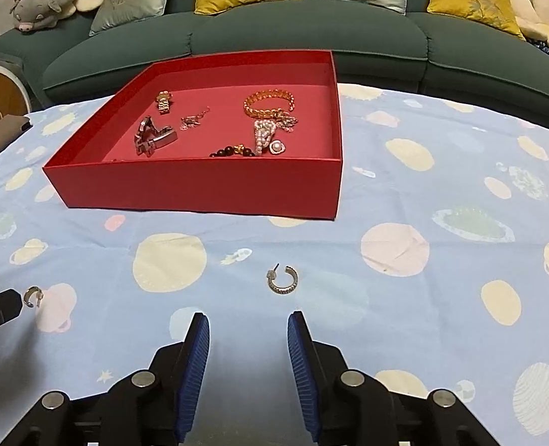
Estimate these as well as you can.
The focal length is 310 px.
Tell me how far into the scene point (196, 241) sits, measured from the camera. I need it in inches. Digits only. 8.1
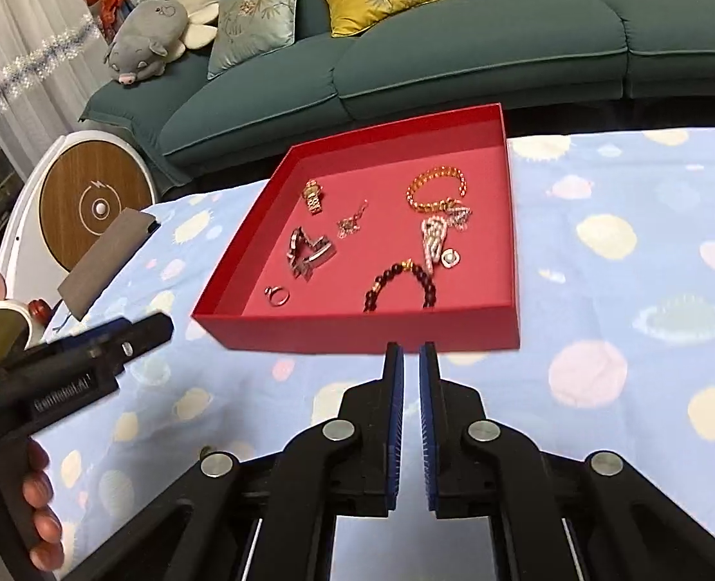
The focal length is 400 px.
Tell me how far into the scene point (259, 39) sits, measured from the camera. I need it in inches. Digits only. 45.1
